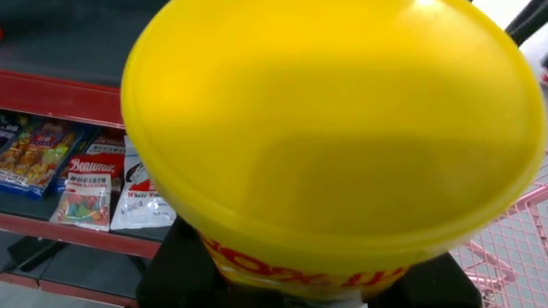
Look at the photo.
### Is a yellow-lidded can visible? Format: JSON
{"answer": true}

### What's the camera depth reading for the shelf near <44, 89>? In centimeters, please. A rough figure will do. Format: JSON
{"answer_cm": 29}

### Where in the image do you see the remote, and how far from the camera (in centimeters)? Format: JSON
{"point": null, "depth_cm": null}

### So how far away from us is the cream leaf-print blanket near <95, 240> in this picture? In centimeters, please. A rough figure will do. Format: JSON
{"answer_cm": null}

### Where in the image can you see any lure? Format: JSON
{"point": null}

